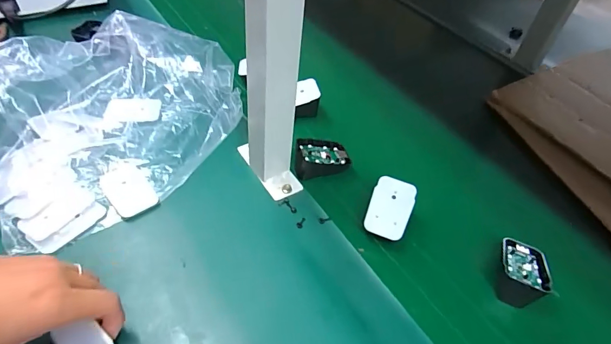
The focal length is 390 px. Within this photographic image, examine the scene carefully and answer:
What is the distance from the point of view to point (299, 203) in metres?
0.45

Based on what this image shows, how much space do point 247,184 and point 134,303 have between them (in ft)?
0.57

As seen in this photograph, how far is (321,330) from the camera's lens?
35.6cm

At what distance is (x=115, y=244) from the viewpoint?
394 mm

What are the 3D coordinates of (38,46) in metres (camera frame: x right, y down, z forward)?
(-0.301, -0.142, 0.438)

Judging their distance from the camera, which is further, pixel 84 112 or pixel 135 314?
pixel 84 112

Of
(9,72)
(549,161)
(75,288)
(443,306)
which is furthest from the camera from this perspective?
(549,161)

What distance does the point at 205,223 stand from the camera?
0.42 meters

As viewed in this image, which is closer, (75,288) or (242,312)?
(75,288)

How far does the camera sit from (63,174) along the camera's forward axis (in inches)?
17.27

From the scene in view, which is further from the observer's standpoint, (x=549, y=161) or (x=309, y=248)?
(x=549, y=161)

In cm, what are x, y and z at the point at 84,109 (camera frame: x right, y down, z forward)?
(-30.2, -8.5, 53.0)

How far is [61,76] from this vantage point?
1.528ft

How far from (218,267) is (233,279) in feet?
0.07

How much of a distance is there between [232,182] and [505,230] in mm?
327

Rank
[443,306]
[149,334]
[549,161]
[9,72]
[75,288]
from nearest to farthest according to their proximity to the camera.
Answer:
[75,288]
[149,334]
[443,306]
[9,72]
[549,161]

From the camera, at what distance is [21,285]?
0.871ft

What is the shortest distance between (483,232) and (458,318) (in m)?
0.12

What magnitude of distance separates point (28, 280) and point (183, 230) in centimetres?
15.7

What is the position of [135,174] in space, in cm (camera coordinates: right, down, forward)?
(-20.0, 0.3, 45.6)

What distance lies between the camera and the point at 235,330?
351mm

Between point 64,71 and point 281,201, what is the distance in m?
0.30

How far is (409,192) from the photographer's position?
0.43 metres
